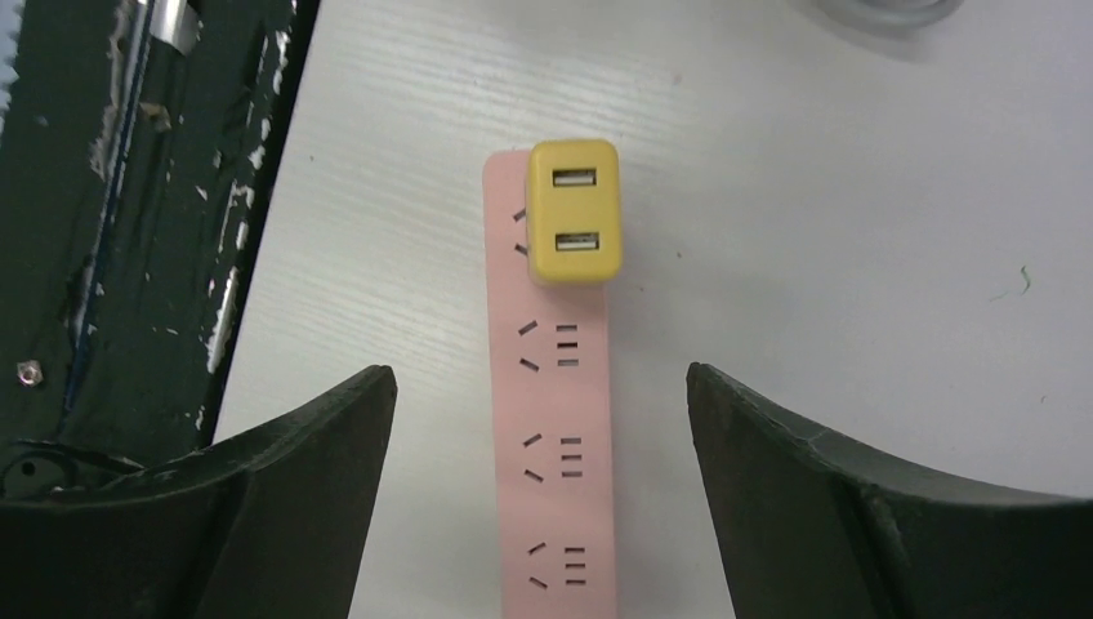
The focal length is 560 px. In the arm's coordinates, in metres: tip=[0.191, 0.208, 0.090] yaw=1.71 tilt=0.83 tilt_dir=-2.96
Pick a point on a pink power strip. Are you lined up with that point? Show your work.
Pink power strip: at (548, 321)
Going straight down, the gripper lands at: (545, 349)
Gap right in the picture ~ 0.001 m
Gap up in the picture ~ 0.010 m
Picture right, in the arm's axes = (cos(yaw), sin(yaw)) = (cos(1.71), sin(1.71)) = (-0.139, 0.990)
Picture up, in the arm's axes = (-sin(yaw), cos(yaw)) = (-0.990, -0.139)
Move = gap right * picture right + gap up * picture up = 0.001 * (-0.139, 0.990) + 0.010 * (-0.990, -0.139) = (-0.010, 0.000) m
Target = tip + move = (0.191, 0.208) + (-0.010, 0.000) = (0.181, 0.208) m
Length of the move = sqrt((-0.010)**2 + 0.000**2) = 0.010 m
Lined up (within 0.02 m)? 0.010 < 0.02, so yes
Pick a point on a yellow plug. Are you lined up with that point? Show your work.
Yellow plug: at (575, 200)
Going straight down, the gripper lands at: (545, 349)
Gap right in the picture ~ 0.011 m
Gap up in the picture ~ 0.047 m
Picture right, in the arm's axes = (cos(yaw), sin(yaw)) = (cos(1.71), sin(1.71)) = (-0.139, 0.990)
Picture up, in the arm's axes = (-sin(yaw), cos(yaw)) = (-0.990, -0.139)
Move = gap right * picture right + gap up * picture up = 0.011 * (-0.139, 0.990) + 0.047 * (-0.990, -0.139) = (-0.048, 0.004) m
Target = tip + move = (0.191, 0.208) + (-0.048, 0.004) = (0.143, 0.212) m
Length of the move = sqrt((-0.048)**2 + 0.004**2) = 0.048 m
Lined up (within 0.02 m)? 0.048 >= 0.02, so no
